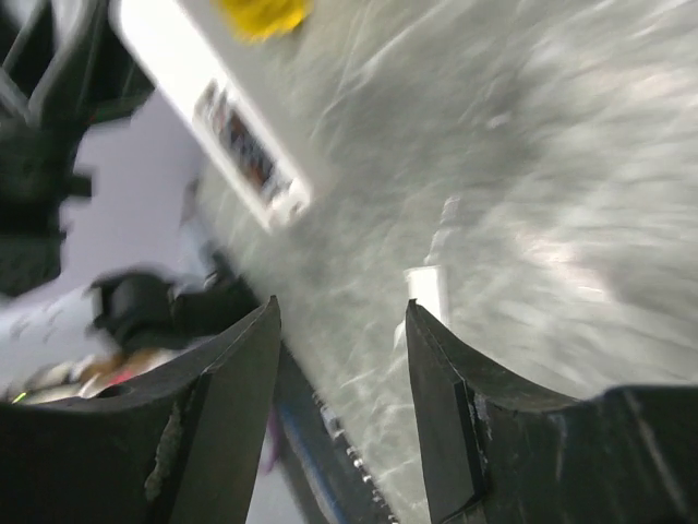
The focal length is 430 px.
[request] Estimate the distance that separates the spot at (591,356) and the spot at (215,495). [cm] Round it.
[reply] 16 cm.
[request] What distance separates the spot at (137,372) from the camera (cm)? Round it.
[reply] 43 cm.
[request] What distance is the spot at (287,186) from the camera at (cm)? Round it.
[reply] 17 cm.
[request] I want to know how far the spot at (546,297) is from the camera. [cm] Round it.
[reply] 19 cm.
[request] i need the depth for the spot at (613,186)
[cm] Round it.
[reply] 17 cm.
